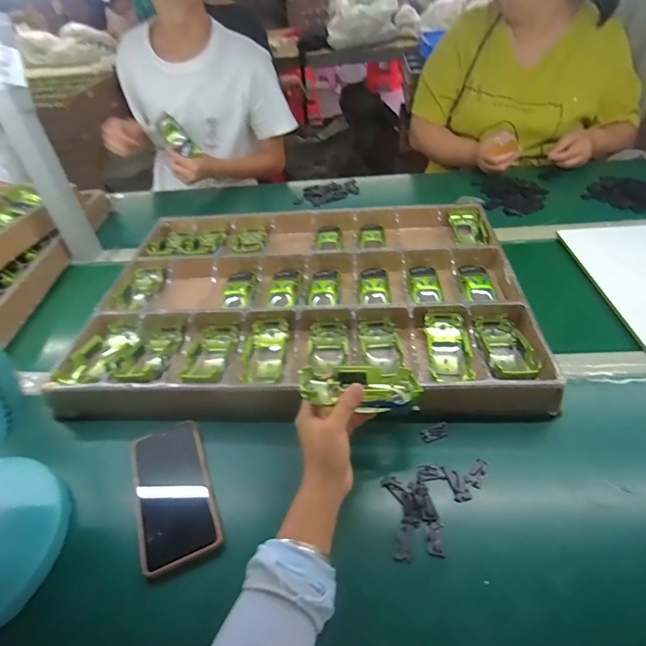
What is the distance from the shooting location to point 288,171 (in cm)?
197.5

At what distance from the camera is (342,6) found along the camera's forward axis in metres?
1.913

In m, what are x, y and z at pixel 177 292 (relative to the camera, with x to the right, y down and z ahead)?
(-0.255, -0.053, 0.742)

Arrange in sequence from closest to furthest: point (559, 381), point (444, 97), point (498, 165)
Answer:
point (559, 381)
point (498, 165)
point (444, 97)

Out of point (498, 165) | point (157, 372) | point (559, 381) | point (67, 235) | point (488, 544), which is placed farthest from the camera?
point (498, 165)

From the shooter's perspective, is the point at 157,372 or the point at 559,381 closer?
the point at 559,381

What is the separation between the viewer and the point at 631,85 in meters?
1.007

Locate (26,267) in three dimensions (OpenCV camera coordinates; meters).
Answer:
(-0.548, -0.103, 0.779)

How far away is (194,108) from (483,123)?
0.740 metres

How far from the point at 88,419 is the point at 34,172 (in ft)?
1.540

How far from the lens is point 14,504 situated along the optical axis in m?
0.437

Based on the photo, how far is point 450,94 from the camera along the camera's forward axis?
1.086 m

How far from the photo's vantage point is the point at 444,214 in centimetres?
80.1

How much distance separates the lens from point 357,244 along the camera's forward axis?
0.745 meters

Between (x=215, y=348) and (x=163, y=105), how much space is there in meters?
0.770

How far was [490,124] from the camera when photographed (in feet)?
3.527

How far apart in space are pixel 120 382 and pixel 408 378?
1.198 feet

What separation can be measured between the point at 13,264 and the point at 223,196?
0.558 meters

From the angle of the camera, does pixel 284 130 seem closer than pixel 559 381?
No

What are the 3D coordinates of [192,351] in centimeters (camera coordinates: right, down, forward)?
(-18.2, 4.0, 59.1)

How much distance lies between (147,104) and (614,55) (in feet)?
3.604

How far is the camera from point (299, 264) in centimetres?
74.4

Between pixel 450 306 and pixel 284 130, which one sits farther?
pixel 284 130
